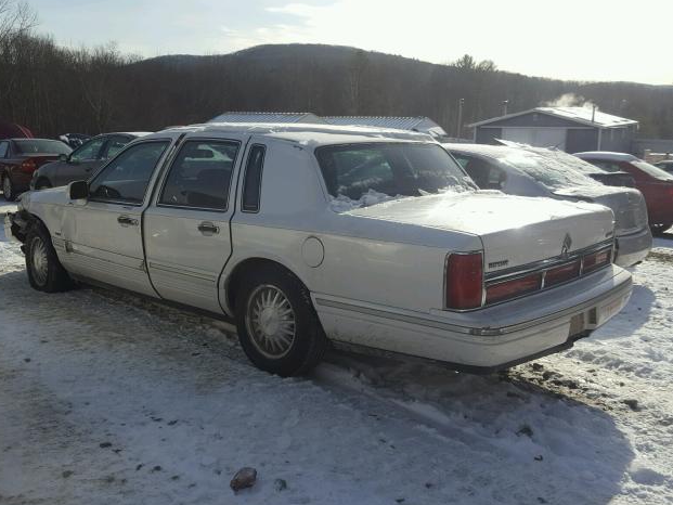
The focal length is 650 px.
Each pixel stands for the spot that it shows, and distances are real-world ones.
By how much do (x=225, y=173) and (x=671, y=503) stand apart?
3.24 metres

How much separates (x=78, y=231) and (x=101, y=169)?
0.59m

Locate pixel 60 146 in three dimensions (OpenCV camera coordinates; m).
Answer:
(-6.75, -2.58, 15.82)

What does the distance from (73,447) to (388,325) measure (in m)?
1.75

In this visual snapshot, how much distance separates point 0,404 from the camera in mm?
3794

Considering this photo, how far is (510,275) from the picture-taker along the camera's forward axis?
347 cm

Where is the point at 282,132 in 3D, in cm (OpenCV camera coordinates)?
(-38, -85, 459)

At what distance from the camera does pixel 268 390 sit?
13.2 feet

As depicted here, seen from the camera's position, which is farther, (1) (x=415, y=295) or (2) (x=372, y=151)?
(2) (x=372, y=151)

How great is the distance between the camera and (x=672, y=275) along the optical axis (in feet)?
25.5

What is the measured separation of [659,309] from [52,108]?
66.5 meters

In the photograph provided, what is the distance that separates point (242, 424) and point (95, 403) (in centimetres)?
93

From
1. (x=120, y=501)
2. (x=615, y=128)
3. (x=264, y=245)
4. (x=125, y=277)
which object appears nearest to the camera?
(x=120, y=501)

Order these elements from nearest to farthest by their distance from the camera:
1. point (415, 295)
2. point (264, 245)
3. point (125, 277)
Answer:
1. point (415, 295)
2. point (264, 245)
3. point (125, 277)

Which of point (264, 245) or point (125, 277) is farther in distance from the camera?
point (125, 277)

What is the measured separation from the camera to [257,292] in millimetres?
4263

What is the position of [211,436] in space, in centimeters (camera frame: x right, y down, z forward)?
(-66, 98, 345)

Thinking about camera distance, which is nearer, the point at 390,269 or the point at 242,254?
the point at 390,269

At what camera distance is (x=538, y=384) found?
4311mm

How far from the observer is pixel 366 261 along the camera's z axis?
11.7 feet

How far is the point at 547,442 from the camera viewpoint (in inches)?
138

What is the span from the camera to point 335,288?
3.75 m

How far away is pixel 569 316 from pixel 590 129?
4198cm
